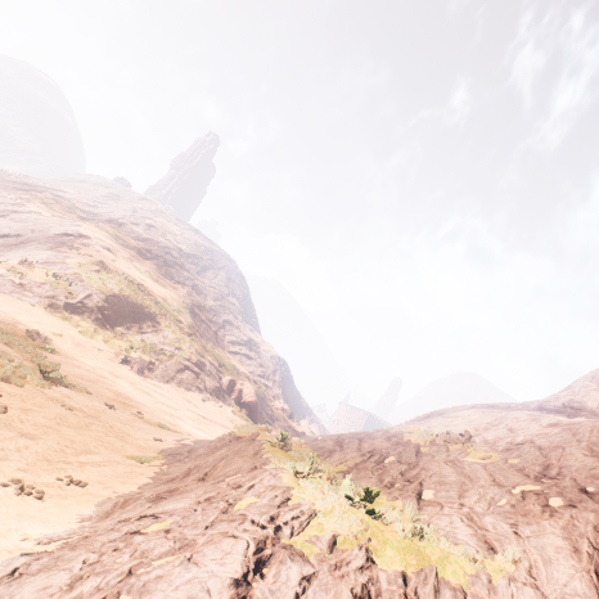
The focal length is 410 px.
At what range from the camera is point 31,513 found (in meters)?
7.27

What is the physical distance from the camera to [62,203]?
210 ft

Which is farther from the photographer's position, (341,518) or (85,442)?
(85,442)

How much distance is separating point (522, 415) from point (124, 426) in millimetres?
15340

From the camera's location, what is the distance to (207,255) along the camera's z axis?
78.7 metres

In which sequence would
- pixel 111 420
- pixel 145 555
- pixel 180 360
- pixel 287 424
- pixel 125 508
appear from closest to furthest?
pixel 145 555 → pixel 125 508 → pixel 111 420 → pixel 180 360 → pixel 287 424

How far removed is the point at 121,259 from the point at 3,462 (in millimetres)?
42984

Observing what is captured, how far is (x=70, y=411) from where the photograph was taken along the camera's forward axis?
46.9 ft

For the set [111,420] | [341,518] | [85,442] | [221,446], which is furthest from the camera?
[111,420]

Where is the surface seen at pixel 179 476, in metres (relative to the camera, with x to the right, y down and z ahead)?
(-2.88, 4.28, 10.47)

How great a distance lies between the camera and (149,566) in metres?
5.05

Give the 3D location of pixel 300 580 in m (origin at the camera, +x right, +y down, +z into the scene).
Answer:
(0.03, 3.25, 4.93)

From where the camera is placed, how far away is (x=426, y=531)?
6.92 metres

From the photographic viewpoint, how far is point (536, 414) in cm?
1551

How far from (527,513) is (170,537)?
6.45 meters

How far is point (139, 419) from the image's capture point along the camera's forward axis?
61.3 feet

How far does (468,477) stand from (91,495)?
8239 mm

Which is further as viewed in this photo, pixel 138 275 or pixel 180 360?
pixel 138 275

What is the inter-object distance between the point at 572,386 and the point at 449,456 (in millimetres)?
30804

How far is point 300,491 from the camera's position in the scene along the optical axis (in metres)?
6.79

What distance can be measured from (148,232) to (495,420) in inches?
2476

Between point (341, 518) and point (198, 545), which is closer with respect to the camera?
point (198, 545)

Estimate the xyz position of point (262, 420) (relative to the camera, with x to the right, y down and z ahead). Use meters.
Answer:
(-3.97, 13.73, 47.89)
